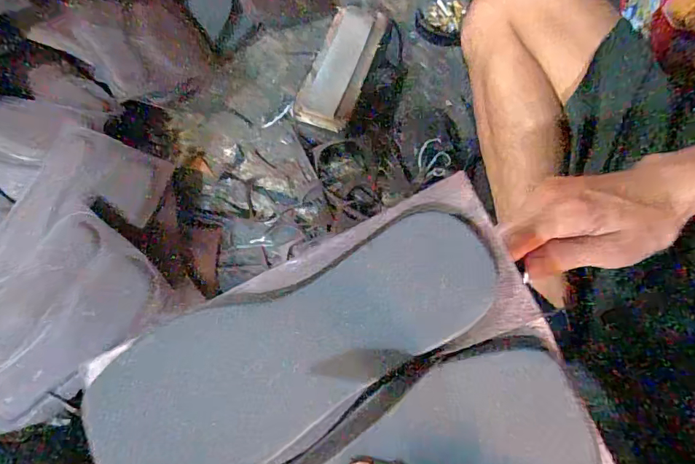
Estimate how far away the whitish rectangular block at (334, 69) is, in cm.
69.4
